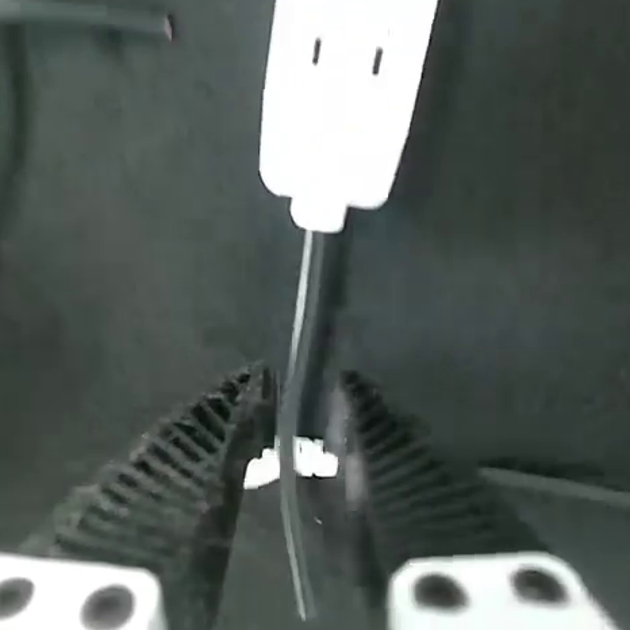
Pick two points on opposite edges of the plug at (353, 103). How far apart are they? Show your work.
Real size ~ 3.0 cm
Endpoints: (263, 91), (412, 111)
Size in the image = sqrt((412 - 263)**2 + (111 - 91)**2) = 150 px
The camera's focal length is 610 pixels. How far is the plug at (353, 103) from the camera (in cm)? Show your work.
Depth = focal length * real size / size in the image = 610 * 3.0 / 150 = 12.2 cm
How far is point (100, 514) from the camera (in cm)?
8.7
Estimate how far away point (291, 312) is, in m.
0.168
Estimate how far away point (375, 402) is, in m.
0.118
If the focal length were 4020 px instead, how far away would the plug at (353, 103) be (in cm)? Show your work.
Depth = focal length * real size / size in the image = 4020 * 3.0 / 150 = 80.4 cm
